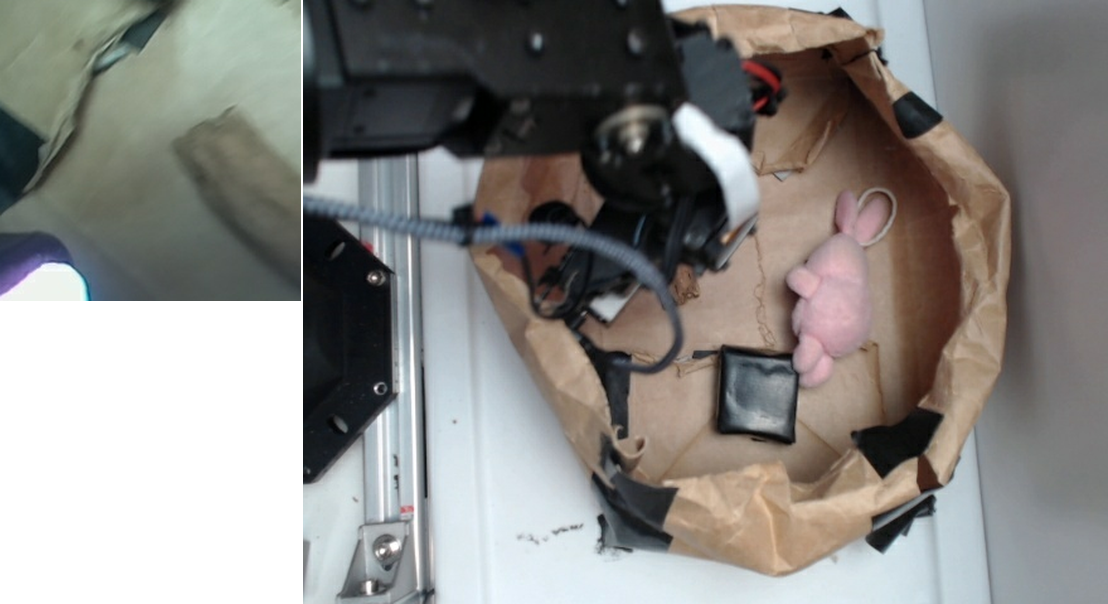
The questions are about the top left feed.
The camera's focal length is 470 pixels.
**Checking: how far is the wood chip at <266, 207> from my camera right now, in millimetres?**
~117 mm

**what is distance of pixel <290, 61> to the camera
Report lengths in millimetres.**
~126 mm

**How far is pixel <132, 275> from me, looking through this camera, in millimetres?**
~138 mm

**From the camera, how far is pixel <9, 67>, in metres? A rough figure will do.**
~0.14 m

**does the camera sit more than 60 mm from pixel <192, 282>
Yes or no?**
Yes

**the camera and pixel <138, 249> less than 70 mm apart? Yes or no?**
No

